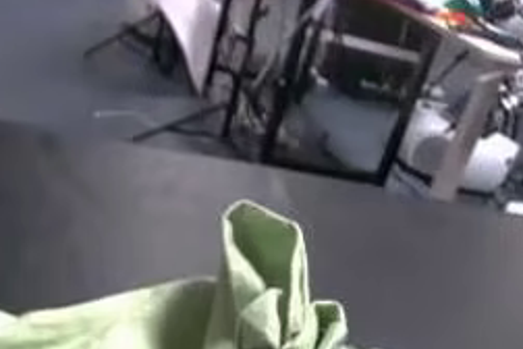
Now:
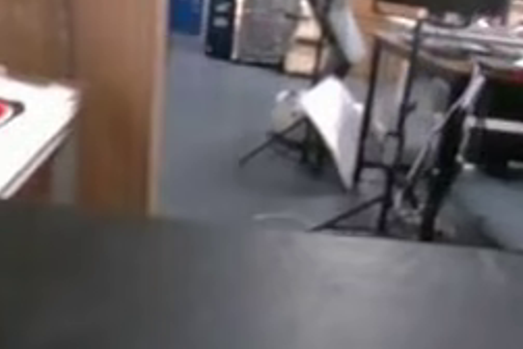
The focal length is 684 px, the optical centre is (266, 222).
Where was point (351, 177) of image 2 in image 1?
[203, 80]
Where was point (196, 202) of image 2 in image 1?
[30, 91]
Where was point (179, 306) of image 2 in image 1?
out of view
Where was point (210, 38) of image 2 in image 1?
out of view
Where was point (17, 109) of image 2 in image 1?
out of view
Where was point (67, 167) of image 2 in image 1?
out of view
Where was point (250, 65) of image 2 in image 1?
out of view
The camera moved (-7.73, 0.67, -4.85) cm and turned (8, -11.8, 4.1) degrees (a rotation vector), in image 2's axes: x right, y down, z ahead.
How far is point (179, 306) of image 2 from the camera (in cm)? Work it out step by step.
Same point in image 1: out of view, so can't triangulate
Depth ≈ 49.6 cm
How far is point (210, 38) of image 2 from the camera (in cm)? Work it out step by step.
Same point in image 1: out of view, so can't triangulate
Depth ≈ 670.6 cm
